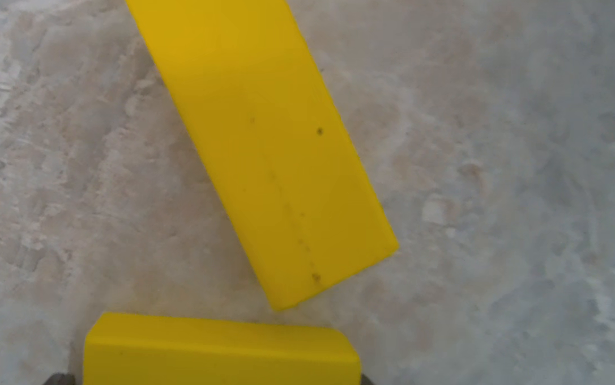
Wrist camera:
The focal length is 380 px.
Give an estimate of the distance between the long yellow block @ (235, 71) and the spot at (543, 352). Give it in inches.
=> 4.0 inches
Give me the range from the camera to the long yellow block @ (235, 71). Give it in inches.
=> 3.1 inches
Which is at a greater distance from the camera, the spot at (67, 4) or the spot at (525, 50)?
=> the spot at (525, 50)
